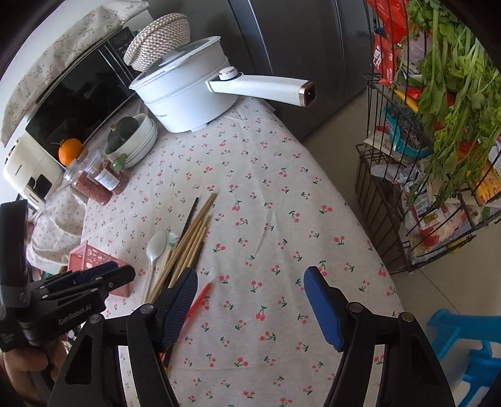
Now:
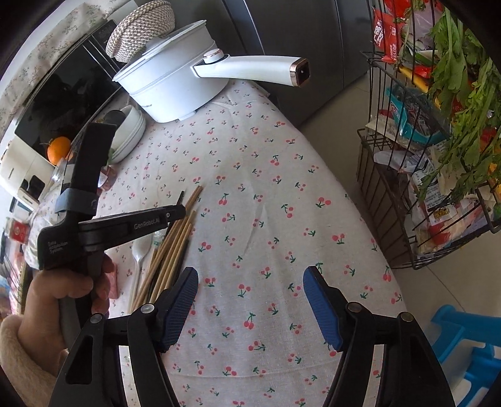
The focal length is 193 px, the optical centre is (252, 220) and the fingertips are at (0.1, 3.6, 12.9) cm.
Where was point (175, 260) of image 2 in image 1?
[190, 260]
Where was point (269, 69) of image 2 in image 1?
[280, 90]
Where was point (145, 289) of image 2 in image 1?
[159, 287]
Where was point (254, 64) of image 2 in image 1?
[266, 85]
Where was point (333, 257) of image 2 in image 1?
[335, 256]
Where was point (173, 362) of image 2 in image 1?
[185, 356]
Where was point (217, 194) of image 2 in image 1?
[231, 201]
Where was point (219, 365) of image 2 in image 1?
[231, 356]
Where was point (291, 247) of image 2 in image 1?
[298, 247]
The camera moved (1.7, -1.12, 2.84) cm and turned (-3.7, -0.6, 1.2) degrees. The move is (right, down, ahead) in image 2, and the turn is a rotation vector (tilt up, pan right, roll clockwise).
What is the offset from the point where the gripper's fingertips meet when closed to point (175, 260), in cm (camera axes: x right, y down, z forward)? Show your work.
Same point in image 1: (190, 260)
Lens distortion: too large to triangulate
Depth by eye ~ 23.3 cm
Right of the camera ~ -9.9 cm
Down from the camera ~ 5.3 cm
Offset = (right, down, depth) - fingertips = (-9.9, 5.3, 23.3) - (0.1, 3.6, 12.9) = (-10.0, 1.7, 10.4) cm
Between the fingers? no
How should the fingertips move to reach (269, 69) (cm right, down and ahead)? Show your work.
Same point in image 1: (280, 90)
Lens distortion: too large to triangulate
Depth by eye ~ 18.8 cm
Right of the camera ~ 2.2 cm
Down from the camera ~ -18.9 cm
Offset = (right, down, depth) - fingertips = (2.2, -18.9, 18.8) - (0.1, 3.6, 12.9) = (2.1, -22.5, 5.9) cm
Between the fingers? no
